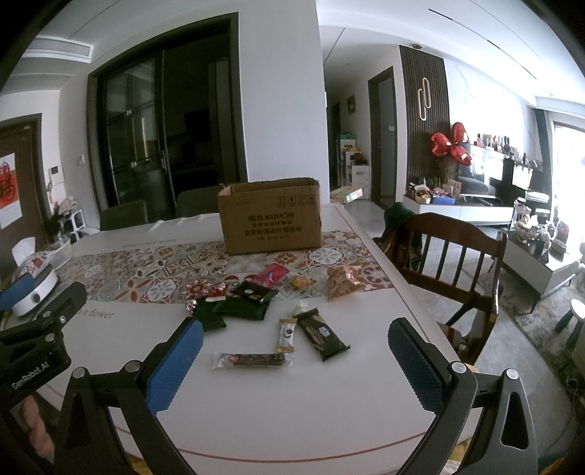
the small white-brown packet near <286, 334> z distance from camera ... 296 mm
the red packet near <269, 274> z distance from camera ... 415 mm
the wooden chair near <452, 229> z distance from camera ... 502 mm
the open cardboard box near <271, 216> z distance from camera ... 497 mm
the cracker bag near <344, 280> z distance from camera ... 368 mm
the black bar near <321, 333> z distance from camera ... 295 mm
